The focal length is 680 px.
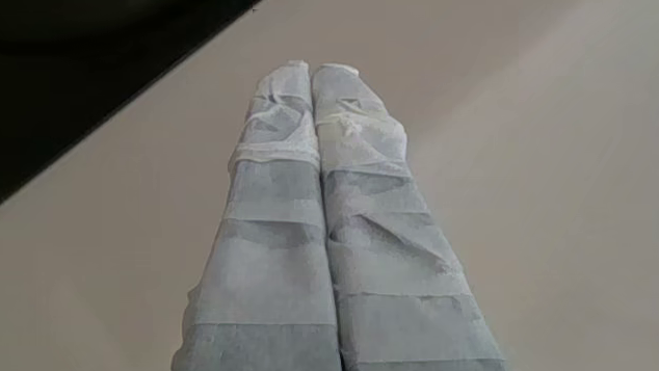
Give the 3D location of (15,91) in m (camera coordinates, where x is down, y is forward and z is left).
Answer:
(-0.047, 0.325, 0.159)

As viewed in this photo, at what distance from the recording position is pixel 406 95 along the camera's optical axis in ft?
1.116

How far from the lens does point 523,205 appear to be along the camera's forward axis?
33.2 centimetres

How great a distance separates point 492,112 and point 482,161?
0.085 feet

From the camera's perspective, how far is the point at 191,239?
31.6 centimetres

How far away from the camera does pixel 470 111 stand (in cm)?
34.1

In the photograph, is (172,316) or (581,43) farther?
(581,43)

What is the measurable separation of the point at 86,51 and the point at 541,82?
231mm

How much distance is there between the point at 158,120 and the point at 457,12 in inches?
6.43

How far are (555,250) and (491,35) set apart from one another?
11.1cm

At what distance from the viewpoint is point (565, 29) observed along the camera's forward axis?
1.164 feet

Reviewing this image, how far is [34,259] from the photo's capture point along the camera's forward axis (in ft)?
1.006

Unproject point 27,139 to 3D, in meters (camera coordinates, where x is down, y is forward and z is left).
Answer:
(-0.022, 0.320, 0.149)

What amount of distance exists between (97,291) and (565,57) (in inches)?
10.11

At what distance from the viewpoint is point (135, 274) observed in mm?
310

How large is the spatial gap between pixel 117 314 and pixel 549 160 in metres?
0.216

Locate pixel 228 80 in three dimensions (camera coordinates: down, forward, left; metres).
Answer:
(-0.053, 0.335, 0.051)

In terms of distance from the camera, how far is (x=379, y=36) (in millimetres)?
347

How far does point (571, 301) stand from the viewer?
0.323m
